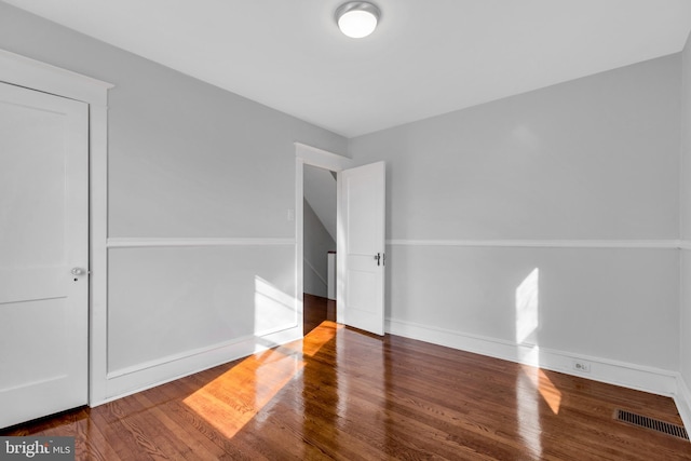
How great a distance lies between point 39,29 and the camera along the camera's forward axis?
6.85 feet

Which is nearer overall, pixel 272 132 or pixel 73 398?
pixel 73 398

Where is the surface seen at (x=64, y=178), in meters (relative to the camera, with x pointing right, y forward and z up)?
(-1.87, 2.18, 0.34)

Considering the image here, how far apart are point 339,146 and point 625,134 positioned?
295 cm

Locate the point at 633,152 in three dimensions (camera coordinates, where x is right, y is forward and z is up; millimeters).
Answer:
(2288, 2605, 618)

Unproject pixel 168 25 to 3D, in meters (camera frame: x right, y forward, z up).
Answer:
(-1.17, 2.17, 1.36)

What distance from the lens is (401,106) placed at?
3459 millimetres

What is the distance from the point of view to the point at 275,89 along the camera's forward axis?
307 centimetres

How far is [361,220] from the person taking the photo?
4180 millimetres

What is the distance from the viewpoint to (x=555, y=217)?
9.65 ft

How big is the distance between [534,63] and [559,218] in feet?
4.35

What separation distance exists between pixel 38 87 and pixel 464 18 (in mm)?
2737

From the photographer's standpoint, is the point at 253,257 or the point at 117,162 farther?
the point at 253,257

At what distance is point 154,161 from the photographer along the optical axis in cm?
260

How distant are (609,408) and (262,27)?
138 inches

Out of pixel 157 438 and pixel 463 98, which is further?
pixel 463 98

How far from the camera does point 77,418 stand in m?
2.12

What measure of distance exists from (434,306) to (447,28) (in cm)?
268

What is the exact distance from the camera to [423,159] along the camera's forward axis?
12.5ft

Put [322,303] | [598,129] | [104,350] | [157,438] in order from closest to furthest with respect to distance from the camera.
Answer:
[157,438] < [104,350] < [598,129] < [322,303]

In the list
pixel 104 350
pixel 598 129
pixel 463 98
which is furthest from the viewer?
pixel 463 98

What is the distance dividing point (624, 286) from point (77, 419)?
4.07 m

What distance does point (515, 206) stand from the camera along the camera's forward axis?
125 inches
